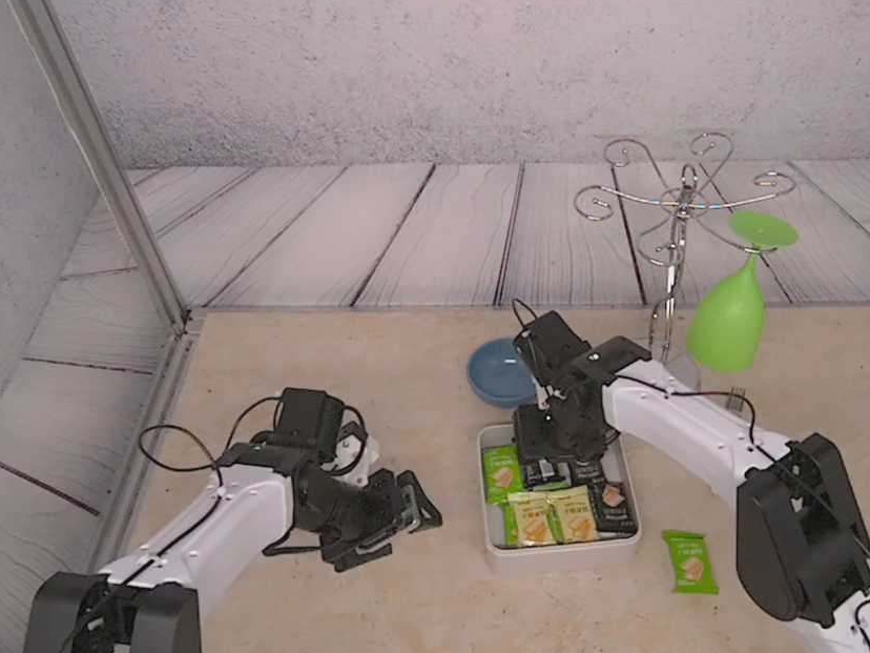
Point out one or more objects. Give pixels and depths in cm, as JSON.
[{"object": "white plastic storage box", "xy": [620, 553], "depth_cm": 95.5}, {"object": "yellow-green cookie packet", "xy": [535, 526], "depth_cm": 95.9}, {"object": "green cookie packet in box", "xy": [502, 468], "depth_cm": 101.1}, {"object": "green plastic wine glass", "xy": [727, 335], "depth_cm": 90.5}, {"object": "pale yellow cookie packet", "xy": [571, 511], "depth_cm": 97.1}]
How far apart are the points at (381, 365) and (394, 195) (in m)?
0.249
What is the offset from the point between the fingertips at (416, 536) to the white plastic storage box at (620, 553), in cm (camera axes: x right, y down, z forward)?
23.8, 3.3, 6.1
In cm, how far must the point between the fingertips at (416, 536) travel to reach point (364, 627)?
12.7
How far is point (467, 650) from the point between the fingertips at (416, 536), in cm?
14.0
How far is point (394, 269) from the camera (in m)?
1.219
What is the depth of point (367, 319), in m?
1.244
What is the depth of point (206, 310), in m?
1.274
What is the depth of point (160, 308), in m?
1.241
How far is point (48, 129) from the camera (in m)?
0.956
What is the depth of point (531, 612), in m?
0.924
